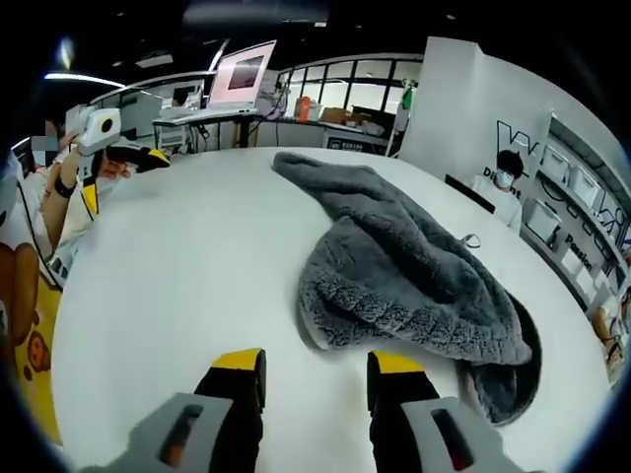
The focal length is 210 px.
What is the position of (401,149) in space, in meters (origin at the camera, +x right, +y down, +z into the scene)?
(1.077, -1.324, 2.255)

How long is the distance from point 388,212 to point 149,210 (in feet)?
1.16

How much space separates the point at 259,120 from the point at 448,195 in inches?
65.90

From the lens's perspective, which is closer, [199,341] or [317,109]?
[199,341]

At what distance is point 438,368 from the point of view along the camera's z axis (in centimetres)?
13.7

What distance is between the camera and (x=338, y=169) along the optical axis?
0.43m

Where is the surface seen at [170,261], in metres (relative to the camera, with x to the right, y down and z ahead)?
(-0.157, 0.009, 0.182)

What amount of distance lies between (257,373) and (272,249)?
0.16 metres

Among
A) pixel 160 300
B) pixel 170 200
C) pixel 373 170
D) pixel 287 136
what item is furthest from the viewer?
pixel 287 136

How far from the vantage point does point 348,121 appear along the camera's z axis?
243.2cm

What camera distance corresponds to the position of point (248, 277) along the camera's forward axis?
0.618 feet

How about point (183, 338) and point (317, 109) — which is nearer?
point (183, 338)

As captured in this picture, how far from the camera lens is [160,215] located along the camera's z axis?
0.791ft

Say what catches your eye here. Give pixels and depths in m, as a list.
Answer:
- smooth white table [177, 266]: 0.179 m
- fluffy grey towel [414, 276]: 0.184 m

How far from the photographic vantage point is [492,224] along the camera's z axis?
1.659 ft

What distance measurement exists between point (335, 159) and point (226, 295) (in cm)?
58.6

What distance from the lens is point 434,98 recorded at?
5.460ft

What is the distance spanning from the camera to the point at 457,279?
0.527ft
